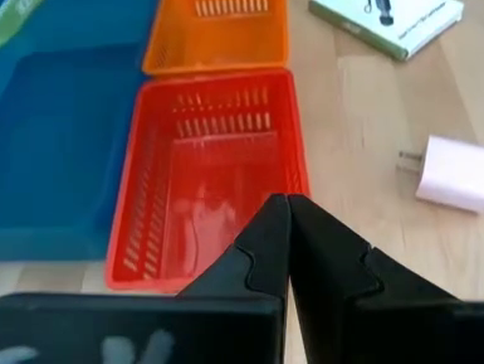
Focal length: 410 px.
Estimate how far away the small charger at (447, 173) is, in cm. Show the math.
Physical size ≈ 4.3 cm
Edges: (441, 203), (455, 140)
Size in pixels = √((455 - 441)² + (203 - 140)²) = 65 px
Depth = focal length × physical size / size in pixels = 410 × 4.3 / 65 = 27.1 cm
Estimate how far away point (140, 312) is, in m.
0.035
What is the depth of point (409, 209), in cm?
27.2
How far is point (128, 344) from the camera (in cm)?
3.6
